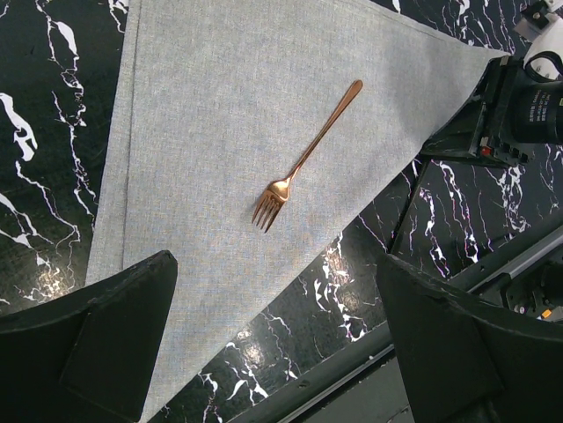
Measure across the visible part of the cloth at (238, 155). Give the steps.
True size ≈ 26.4 cm
Endpoints: (125, 43), (327, 243)
Size in pixels = √((327 − 125)² + (243 − 43)²) = 284 px
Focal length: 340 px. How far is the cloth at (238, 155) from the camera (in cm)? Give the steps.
Distance = focal length × true size / size in pixels = 340 × 26.4 / 284 = 31.6 cm
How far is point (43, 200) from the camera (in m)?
0.264
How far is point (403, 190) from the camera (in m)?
0.417
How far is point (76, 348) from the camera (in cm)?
7.9
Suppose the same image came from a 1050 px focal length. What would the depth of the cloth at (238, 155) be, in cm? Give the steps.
Distance = focal length × true size / size in pixels = 1050 × 26.4 / 284 = 97.6 cm
